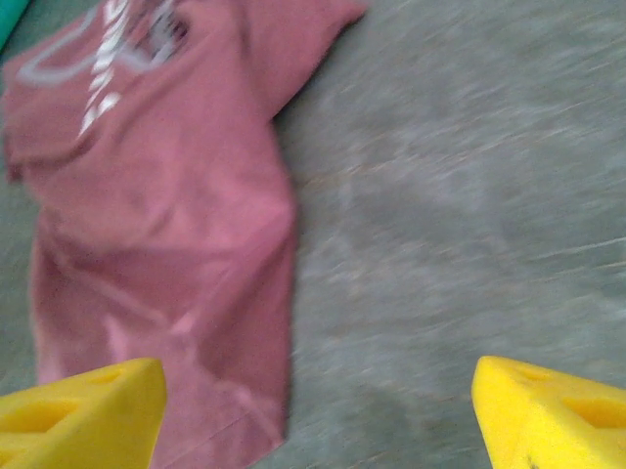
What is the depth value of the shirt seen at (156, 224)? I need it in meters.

0.224 meters

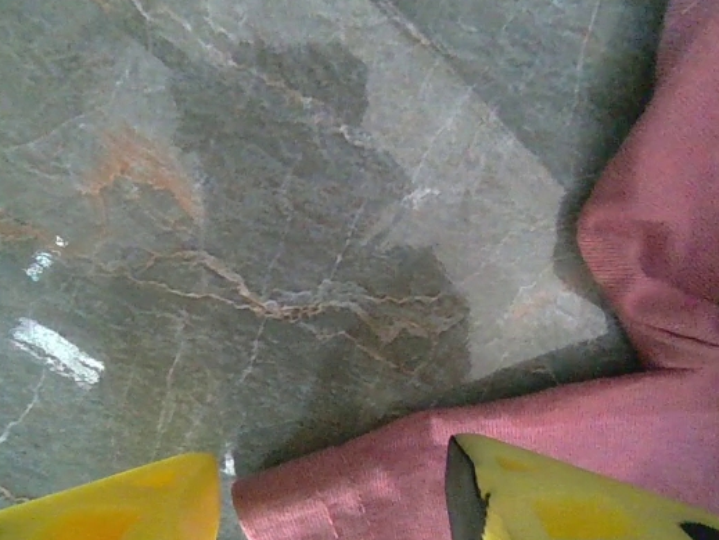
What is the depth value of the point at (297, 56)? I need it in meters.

0.084 meters

